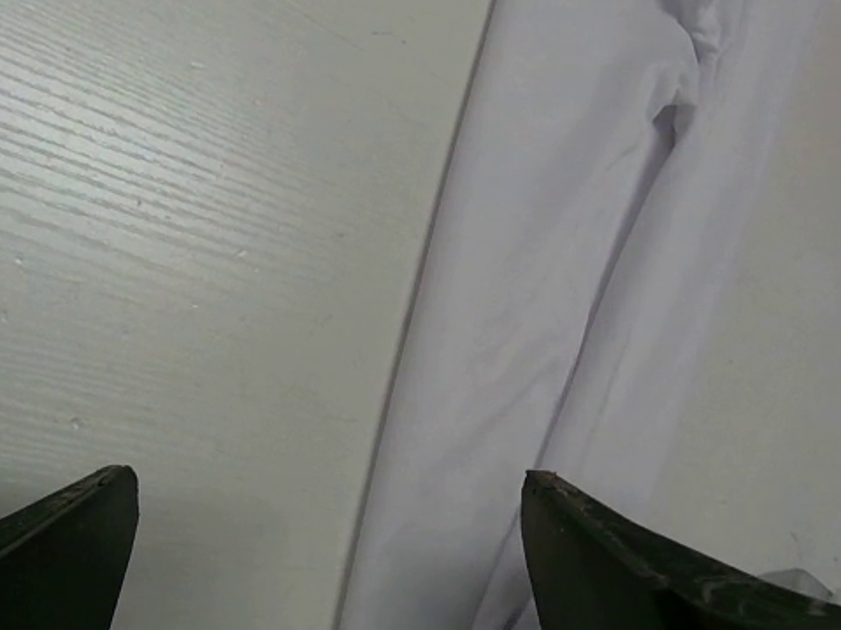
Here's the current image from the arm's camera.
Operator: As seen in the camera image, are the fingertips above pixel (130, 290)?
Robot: No
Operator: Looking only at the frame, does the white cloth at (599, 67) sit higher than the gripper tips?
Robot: Yes
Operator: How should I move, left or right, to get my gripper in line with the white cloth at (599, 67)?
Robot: Right
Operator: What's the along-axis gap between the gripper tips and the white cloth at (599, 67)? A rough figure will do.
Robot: 0.27 meters
